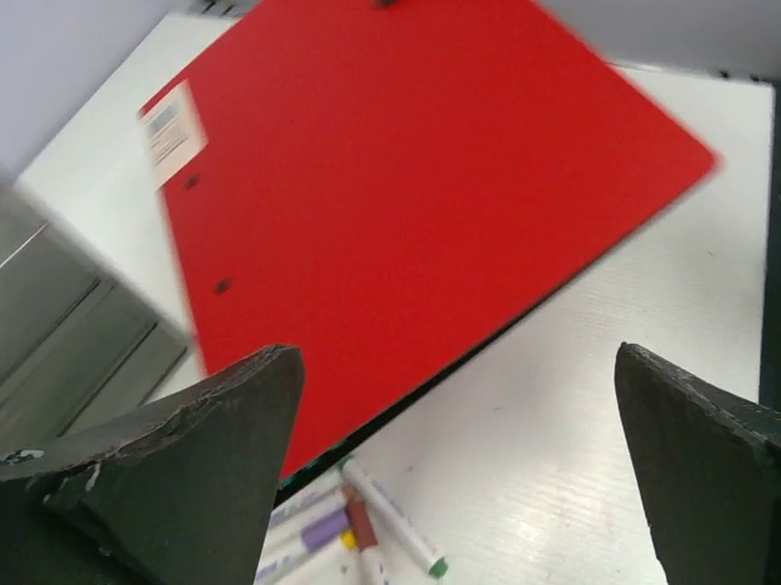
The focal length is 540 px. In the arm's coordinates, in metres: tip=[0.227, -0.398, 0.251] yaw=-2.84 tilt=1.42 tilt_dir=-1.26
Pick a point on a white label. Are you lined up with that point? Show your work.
White label: pixel (171, 119)
Going straight down, the gripper lands at: (471, 508)
Error right in the picture ~ -0.196 m
Error up in the picture ~ 0.220 m
Picture right, in the arm's axes = (cos(yaw), sin(yaw)) = (cos(-2.84), sin(-2.84)) = (-0.955, -0.297)
Picture up, in the arm's axes = (-sin(yaw), cos(yaw)) = (0.297, -0.955)
Move = error right * picture right + error up * picture up = -0.196 * (-0.955, -0.297) + 0.220 * (0.297, -0.955) = (0.253, -0.152) m
New position = tip + move = (0.227, -0.398) + (0.253, -0.152) = (0.480, -0.550) m
Length of the move = sqrt(0.253**2 + (-0.152)**2) = 0.295 m
Lined up (within 0.02 m)? 0.295 >= 0.02, so no
